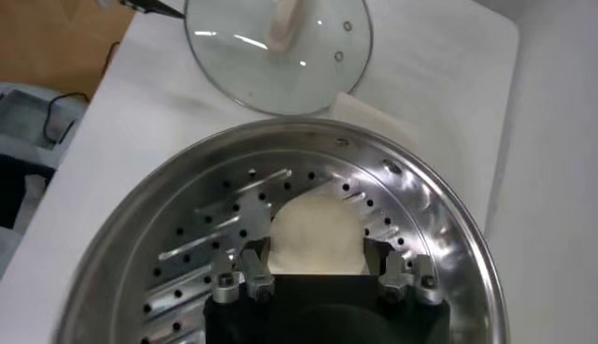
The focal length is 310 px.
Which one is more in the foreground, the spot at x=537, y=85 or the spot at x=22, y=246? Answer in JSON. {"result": "spot at x=22, y=246"}
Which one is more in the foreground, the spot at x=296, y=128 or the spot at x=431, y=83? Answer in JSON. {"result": "spot at x=296, y=128"}
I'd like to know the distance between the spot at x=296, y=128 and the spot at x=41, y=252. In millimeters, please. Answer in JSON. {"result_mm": 334}
